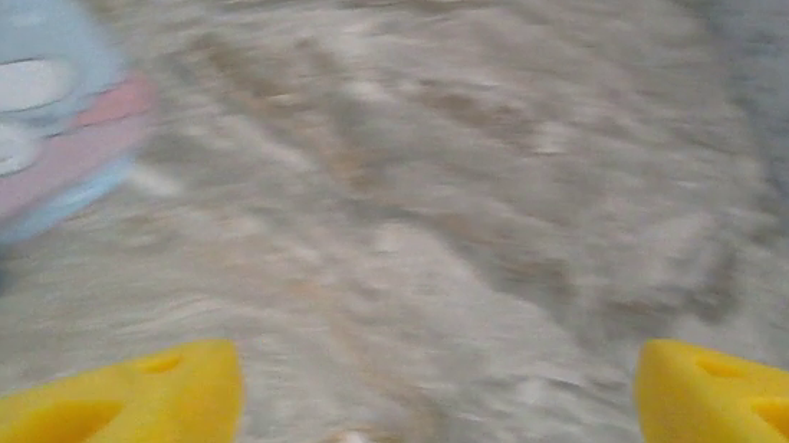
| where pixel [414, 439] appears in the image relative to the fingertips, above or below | below |
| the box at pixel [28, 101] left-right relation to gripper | left |
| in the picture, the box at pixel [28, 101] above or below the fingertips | above |
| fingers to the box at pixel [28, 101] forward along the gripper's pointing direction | 5 inches |
